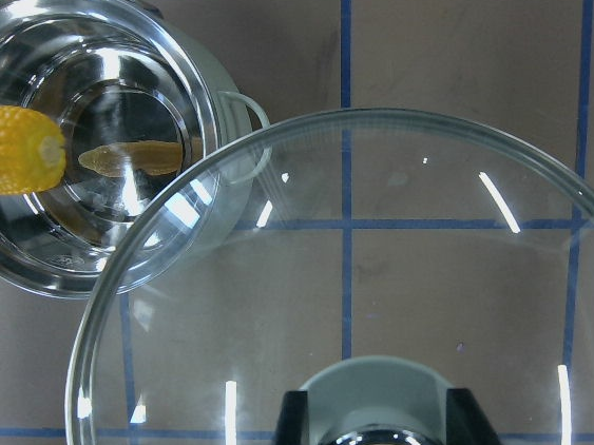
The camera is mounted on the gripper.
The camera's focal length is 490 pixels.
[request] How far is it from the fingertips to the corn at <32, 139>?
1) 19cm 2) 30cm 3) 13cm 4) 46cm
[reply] 2)
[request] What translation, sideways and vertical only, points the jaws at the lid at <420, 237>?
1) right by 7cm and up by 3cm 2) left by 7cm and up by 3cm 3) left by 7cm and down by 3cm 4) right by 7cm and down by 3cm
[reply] 1)
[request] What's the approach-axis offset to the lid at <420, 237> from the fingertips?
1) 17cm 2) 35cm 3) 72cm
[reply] 2)
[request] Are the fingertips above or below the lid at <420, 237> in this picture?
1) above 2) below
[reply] 2)
